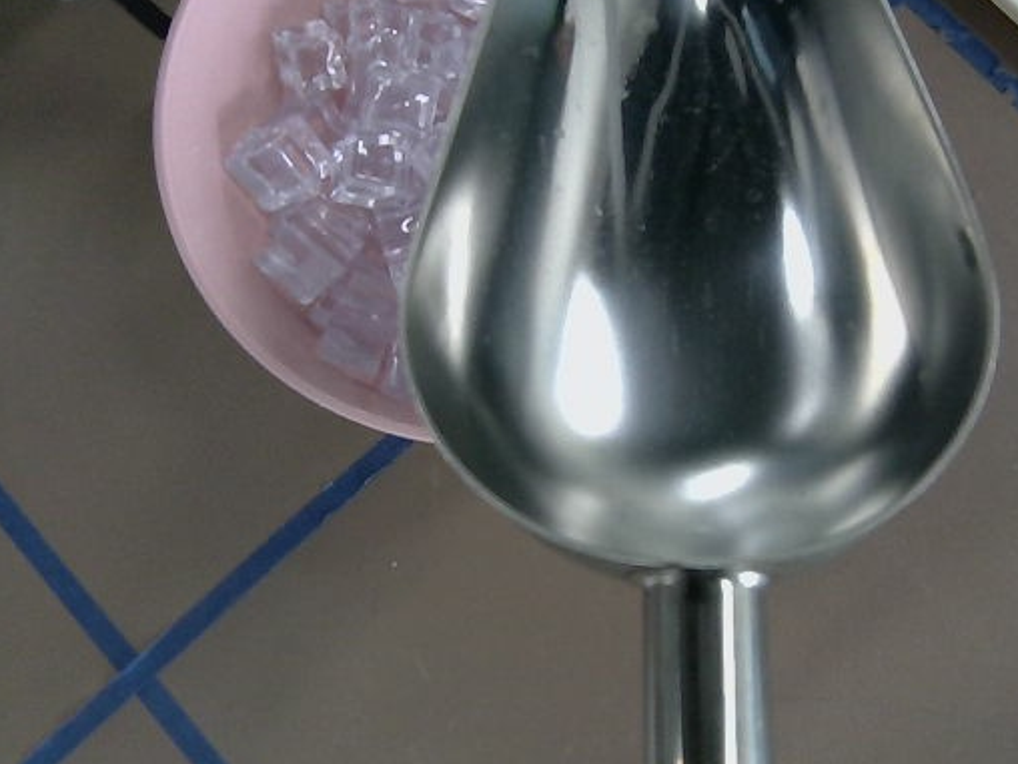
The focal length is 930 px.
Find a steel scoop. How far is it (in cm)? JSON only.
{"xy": [702, 255], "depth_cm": 13.0}
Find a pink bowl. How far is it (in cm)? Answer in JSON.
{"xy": [183, 137], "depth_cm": 28.2}
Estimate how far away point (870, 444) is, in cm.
12.8
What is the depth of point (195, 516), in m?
0.36
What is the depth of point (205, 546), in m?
0.35
